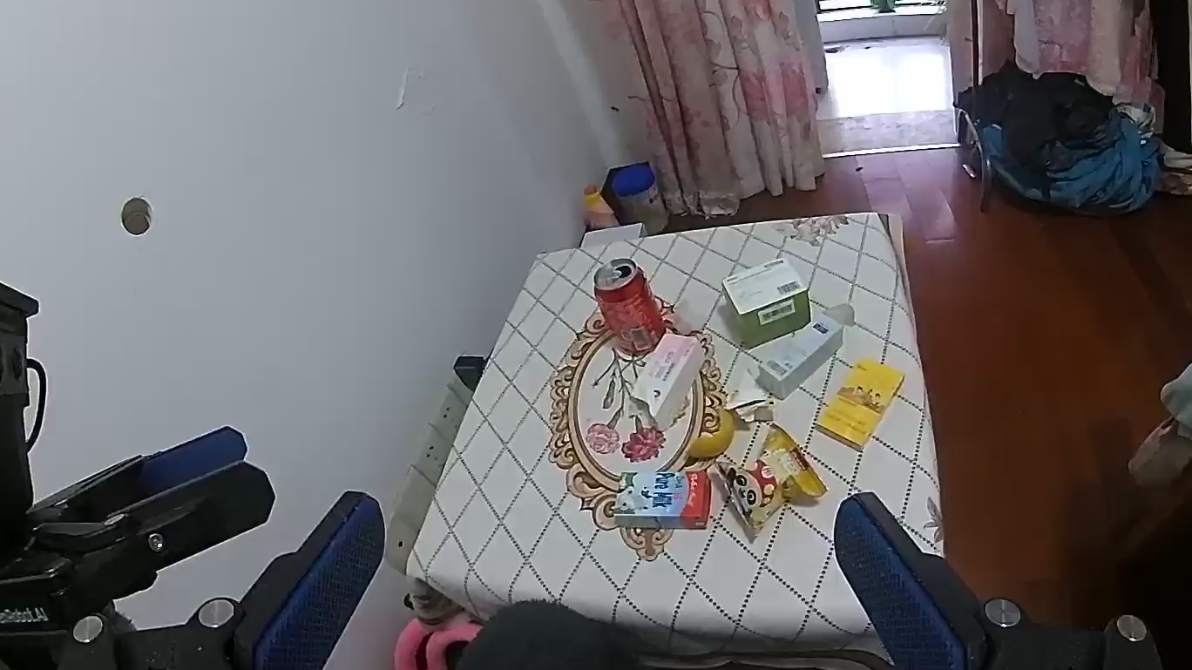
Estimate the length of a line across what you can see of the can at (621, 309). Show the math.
Real span: about 6.3 cm
Endpoints: (604, 318), (653, 296)
Span in pixels = sqrt((653 - 604)^2 + (318 - 296)^2) = 54 px
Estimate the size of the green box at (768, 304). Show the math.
Real span: about 8.5 cm
Endpoints: (754, 267), (780, 335)
Span in pixels = sqrt((780 - 754)^2 + (335 - 267)^2) = 73 px
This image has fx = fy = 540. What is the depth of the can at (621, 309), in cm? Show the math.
Distance = focal length * real span / span in pixels = 540 * 6.3 / 54 = 63.0 cm
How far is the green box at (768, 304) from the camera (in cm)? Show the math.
Distance = focal length * real span / span in pixels = 540 * 8.5 / 73 = 62.9 cm
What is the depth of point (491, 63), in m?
1.136
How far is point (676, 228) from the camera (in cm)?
158.6
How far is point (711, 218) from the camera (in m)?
1.561
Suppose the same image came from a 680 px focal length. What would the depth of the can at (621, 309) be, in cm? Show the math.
Distance = focal length * real span / span in pixels = 680 * 6.3 / 54 = 79.3 cm
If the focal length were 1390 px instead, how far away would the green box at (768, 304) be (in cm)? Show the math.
Distance = focal length * real span / span in pixels = 1390 * 8.5 / 73 = 161.8 cm
